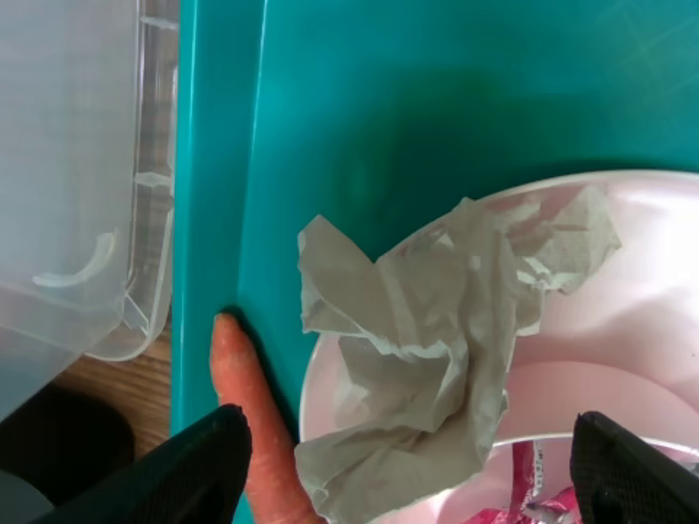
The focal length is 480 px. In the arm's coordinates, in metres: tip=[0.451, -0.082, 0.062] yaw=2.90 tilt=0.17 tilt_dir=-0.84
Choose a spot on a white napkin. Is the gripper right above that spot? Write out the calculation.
White napkin: at (428, 310)
Going straight down, the gripper lands at: (408, 423)
Error right in the picture ~ 0.003 m
Error up in the picture ~ 0.021 m
Picture right, in the arm's axes = (cos(yaw), sin(yaw)) = (cos(2.90), sin(2.90)) = (-0.971, 0.239)
Picture up, in the arm's axes = (-sin(yaw), cos(yaw)) = (-0.239, -0.971)
Move = error right * picture right + error up * picture up = 0.003 * (-0.971, 0.239) + 0.021 * (-0.239, -0.971) = (-0.008, -0.020) m
Goal = tip + move = (0.451, -0.082) + (-0.008, -0.020) = (0.443, -0.102) m
Distance to move = sqrt((-0.008)**2 + (-0.020)**2) = 0.022 m
Lined up (within 0.02 m)? 0.022 >= 0.02, so no
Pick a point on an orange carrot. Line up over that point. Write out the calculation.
Orange carrot: at (280, 502)
Going straight down, the gripper lands at: (408, 423)
Error right in the picture ~ -0.053 m
Error up in the picture ~ -0.078 m
Picture right, in the arm's axes = (cos(yaw), sin(yaw)) = (cos(2.90), sin(2.90)) = (-0.971, 0.239)
Picture up, in the arm's axes = (-sin(yaw), cos(yaw)) = (-0.239, -0.971)
Move = error right * picture right + error up * picture up = -0.053 * (-0.971, 0.239) + (-0.078) * (-0.239, -0.971) = (0.070, 0.063) m
Goal = tip + move = (0.451, -0.082) + (0.070, 0.063) = (0.521, -0.019) m
Distance to move = sqrt(0.070**2 + 0.063**2) = 0.094 m
Lined up before the move (within 0.02 m)? 0.094 >= 0.02, so no
